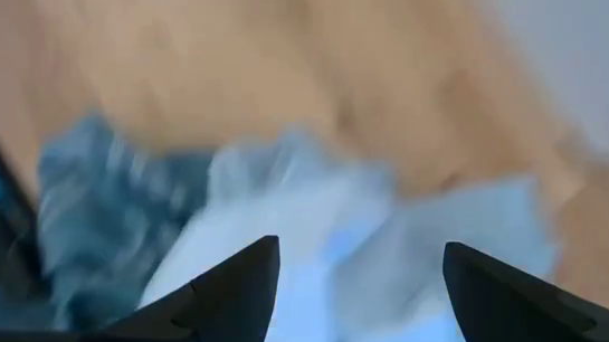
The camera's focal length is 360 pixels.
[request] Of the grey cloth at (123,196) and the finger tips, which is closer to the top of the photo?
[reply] the grey cloth at (123,196)
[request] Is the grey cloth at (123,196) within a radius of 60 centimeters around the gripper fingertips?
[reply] yes
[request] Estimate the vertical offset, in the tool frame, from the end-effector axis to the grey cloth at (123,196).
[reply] down: 5.8 centimeters
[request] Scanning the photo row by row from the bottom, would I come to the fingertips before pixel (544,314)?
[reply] no
